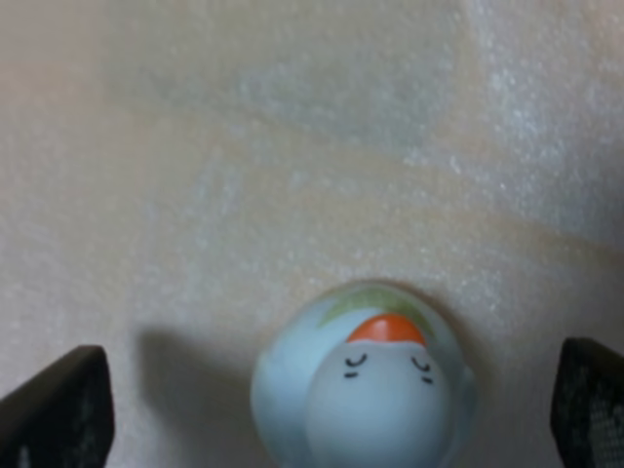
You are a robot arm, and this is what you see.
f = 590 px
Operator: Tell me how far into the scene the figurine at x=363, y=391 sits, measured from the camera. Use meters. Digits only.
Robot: 0.095
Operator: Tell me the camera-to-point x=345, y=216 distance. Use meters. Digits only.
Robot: 0.123
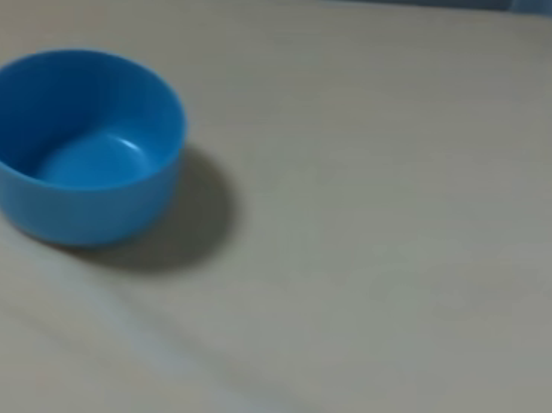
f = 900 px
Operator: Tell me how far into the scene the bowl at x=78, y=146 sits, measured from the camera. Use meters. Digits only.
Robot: 0.530
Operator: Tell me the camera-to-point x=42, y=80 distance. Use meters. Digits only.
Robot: 0.507
